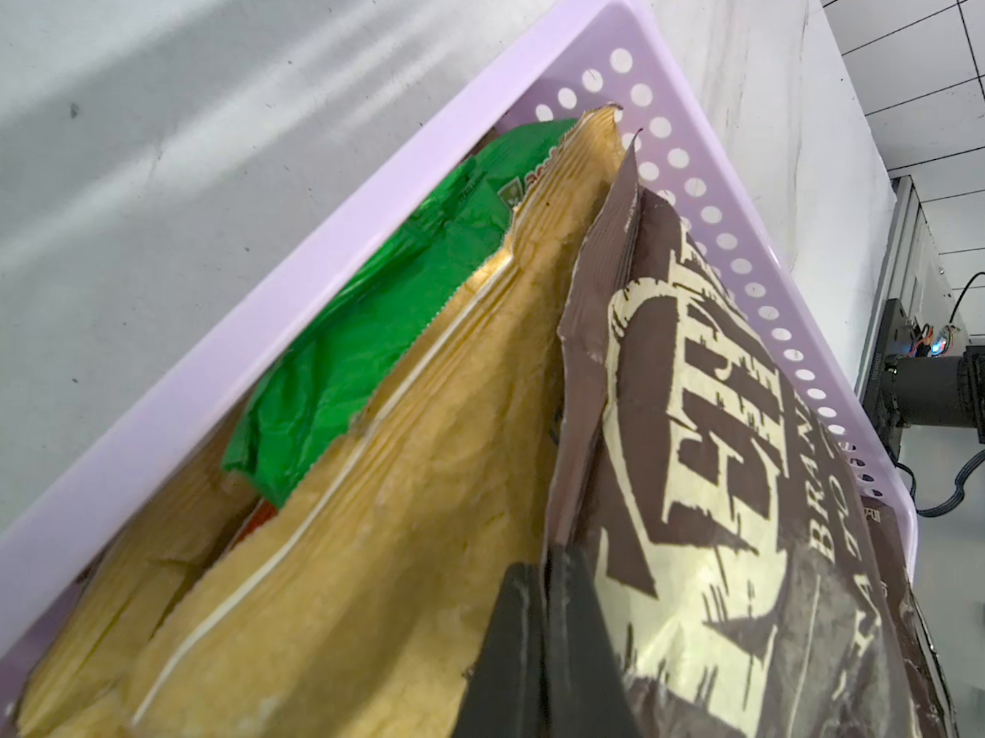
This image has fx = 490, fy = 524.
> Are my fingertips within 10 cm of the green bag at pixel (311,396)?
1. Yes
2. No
1
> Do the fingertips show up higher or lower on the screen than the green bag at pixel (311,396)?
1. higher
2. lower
2
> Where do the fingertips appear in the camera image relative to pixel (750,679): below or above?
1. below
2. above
2
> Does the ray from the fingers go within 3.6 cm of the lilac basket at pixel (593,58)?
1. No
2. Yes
1
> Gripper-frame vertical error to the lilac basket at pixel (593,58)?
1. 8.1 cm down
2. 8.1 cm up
2
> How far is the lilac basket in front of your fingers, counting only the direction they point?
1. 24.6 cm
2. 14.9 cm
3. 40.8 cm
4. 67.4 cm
2
